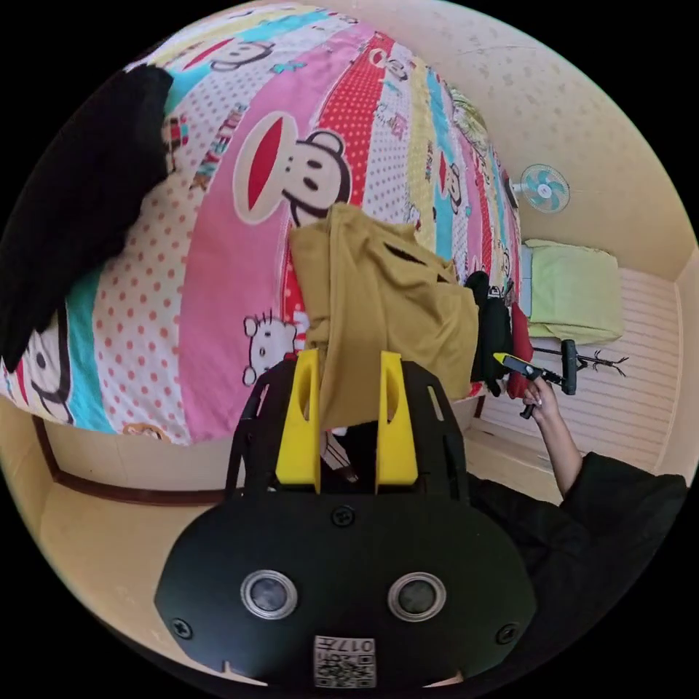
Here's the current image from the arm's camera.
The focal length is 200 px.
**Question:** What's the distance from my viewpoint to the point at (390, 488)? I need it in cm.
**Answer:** ~6.1 cm

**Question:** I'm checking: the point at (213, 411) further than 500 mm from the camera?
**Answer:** No

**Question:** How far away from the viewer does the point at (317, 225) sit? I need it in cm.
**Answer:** ~24.5 cm

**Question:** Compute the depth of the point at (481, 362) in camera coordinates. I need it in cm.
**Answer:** ~58.5 cm

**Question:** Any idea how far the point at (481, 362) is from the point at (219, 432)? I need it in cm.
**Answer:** ~69.6 cm

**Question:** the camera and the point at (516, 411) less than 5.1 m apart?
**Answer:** Yes

